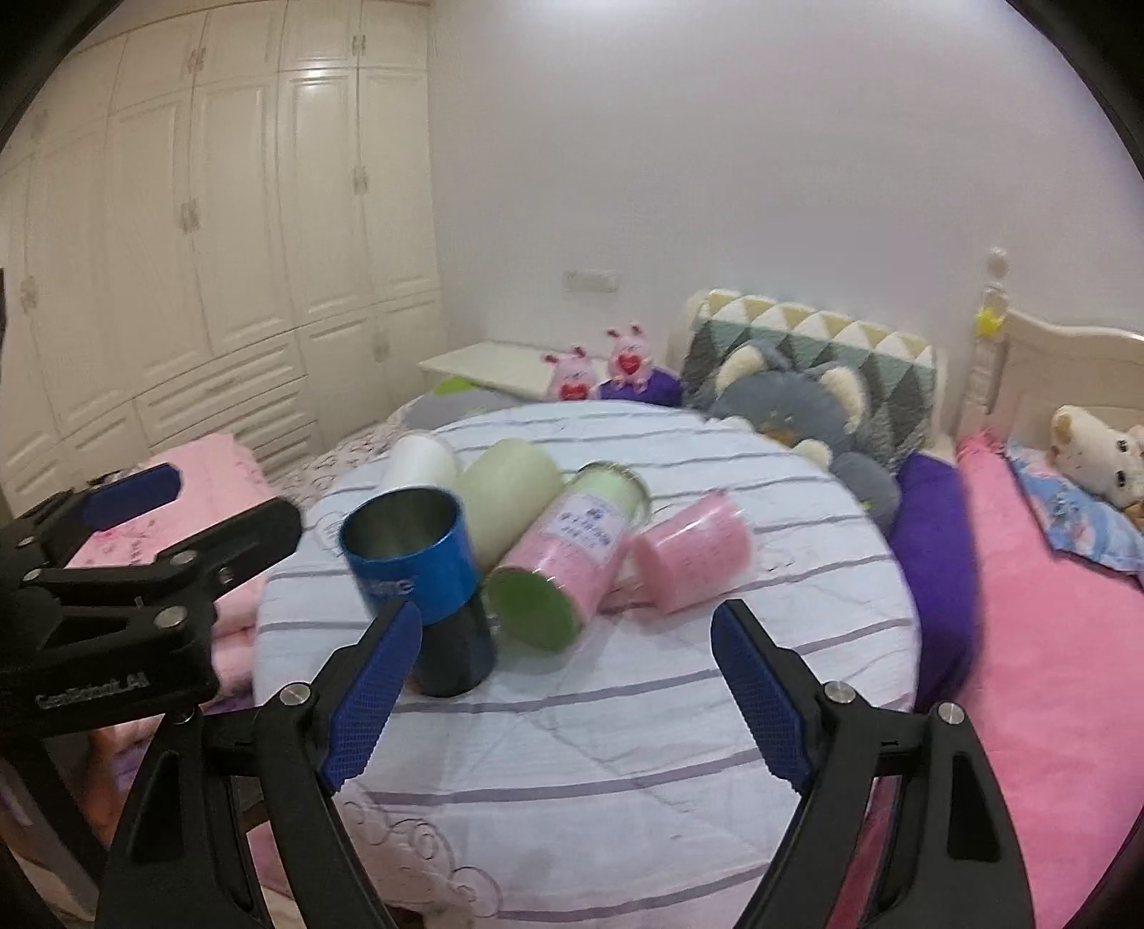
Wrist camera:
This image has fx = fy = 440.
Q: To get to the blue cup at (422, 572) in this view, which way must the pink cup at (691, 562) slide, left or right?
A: left
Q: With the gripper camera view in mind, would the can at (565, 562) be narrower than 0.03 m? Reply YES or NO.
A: NO
